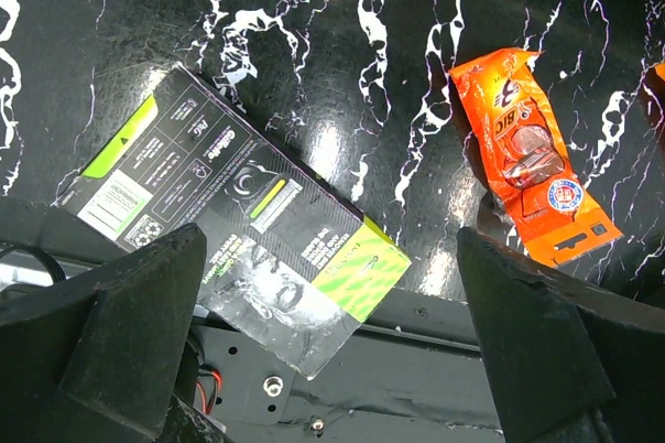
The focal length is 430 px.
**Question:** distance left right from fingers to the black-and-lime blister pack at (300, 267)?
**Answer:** left: 2.2 cm

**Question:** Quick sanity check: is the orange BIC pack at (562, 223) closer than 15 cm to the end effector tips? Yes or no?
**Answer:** no

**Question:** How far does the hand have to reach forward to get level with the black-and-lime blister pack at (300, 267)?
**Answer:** 4.5 cm

